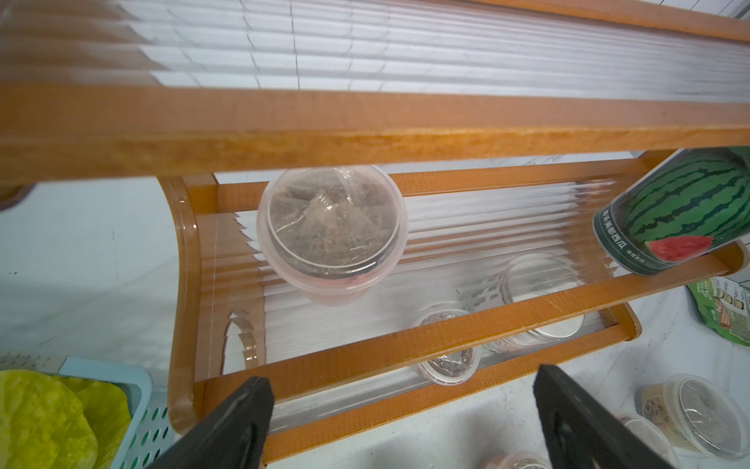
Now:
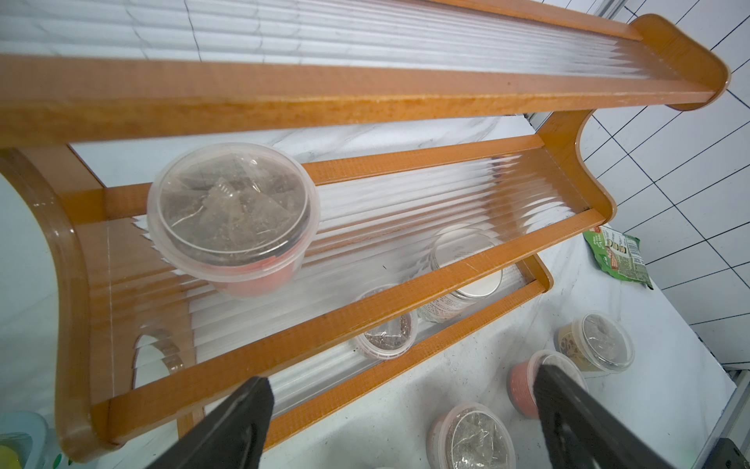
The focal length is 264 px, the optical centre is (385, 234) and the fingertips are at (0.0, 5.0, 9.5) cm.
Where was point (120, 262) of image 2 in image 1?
[223, 253]
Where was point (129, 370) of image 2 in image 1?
[220, 356]
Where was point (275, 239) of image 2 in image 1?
[366, 259]
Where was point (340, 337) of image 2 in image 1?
[409, 361]
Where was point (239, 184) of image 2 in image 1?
[335, 196]
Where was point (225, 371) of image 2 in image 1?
[300, 374]
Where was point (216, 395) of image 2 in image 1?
[291, 396]
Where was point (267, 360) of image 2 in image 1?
[339, 371]
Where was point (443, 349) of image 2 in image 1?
[502, 383]
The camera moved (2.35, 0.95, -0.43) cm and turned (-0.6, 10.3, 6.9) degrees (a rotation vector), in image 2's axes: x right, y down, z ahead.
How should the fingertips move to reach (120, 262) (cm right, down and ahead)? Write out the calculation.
Match in image 1: (223, 253)
Lens distortion: small
Corrected for the turn = (223, 253) rotated by (0.6, -10.3, -6.9) degrees = (153, 278)
Parallax in x = 153 - 120 = 33 px
Pixels from centre = 153 - 385 = -232 px
Depth = (focal length · move right - pixels from centre · move ahead) / parallax = (264 · 2.35 - (-232) · (-0.43)) / 33 = (620.4 - 99.76) / 33 = 520.64 / 33 = 15.8 cm
Right of the camera ≈ -15.9 cm
Down from the camera ≈ 1.5 cm
Offset = (right, down, depth) - fingertips = (-15.9, 1.5, 15.8) - (0.0, 5.0, 9.5) = (-15.9, -3.5, 6.3) cm
Between the fingers? no
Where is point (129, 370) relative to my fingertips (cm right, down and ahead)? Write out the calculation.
Match in image 1: (220, 356)
Lens distortion: small
Corrected for the turn = (220, 356) rotated by (0.6, -10.3, -6.9) degrees = (165, 394)
Parallax in x = 165 - 129 = 36 px
Pixels from centre = 165 - 385 = -220 px
Depth = (focal length · move right - pixels from centre · move ahead) / parallax = (264 · 2.35 - (-220) · (-0.43)) / 36 = (620.4 - 94.6) / 36 = 525.8 / 36 = 14.6 cm
Right of the camera ≈ -14.2 cm
Down from the camera ≈ 7.0 cm
Offset = (right, down, depth) - fingertips = (-14.2, 7.0, 14.6) - (0.0, 5.0, 9.5) = (-14.2, 2.0, 5.1) cm
Between the fingers? no
